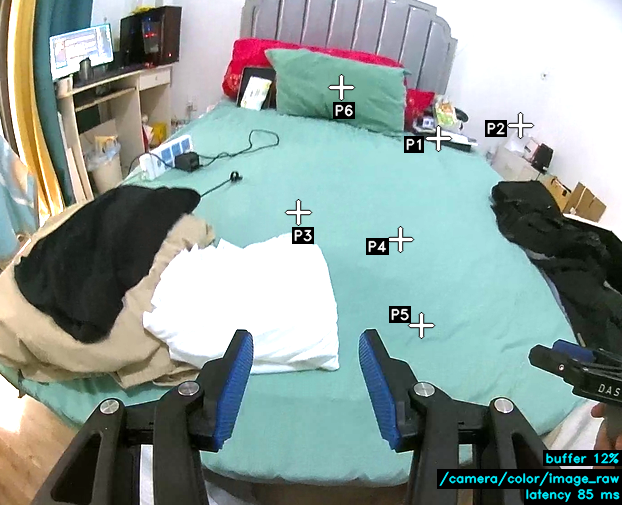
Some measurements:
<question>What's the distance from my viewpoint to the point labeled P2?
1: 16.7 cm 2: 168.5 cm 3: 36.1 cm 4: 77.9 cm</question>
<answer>2</answer>
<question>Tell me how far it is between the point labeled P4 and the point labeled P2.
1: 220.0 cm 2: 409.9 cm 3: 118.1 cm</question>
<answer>1</answer>
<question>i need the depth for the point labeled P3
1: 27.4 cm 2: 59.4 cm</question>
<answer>2</answer>
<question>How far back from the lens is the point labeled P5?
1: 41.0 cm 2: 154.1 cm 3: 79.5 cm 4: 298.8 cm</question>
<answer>1</answer>
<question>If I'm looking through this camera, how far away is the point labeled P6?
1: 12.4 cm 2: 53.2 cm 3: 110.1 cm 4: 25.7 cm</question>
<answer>3</answer>
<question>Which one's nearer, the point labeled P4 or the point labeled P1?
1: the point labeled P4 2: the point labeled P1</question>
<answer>1</answer>
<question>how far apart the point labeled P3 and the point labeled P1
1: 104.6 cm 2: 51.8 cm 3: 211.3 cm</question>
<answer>1</answer>
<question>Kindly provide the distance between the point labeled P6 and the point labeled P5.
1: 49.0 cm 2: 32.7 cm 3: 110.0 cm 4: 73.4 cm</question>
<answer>3</answer>
